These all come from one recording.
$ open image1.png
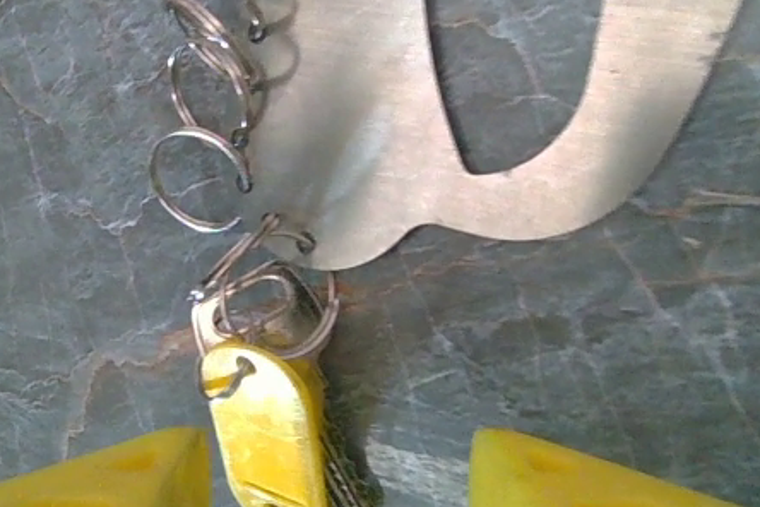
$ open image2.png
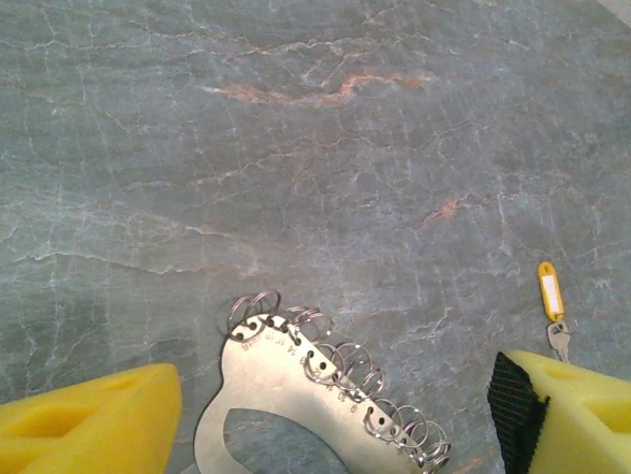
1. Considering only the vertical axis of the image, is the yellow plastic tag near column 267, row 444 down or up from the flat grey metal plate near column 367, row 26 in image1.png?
down
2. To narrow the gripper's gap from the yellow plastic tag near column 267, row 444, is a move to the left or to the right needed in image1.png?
left
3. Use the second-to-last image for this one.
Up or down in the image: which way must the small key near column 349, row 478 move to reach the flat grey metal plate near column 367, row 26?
up
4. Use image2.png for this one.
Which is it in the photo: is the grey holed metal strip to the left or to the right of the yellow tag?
left
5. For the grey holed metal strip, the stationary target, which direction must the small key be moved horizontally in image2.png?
left
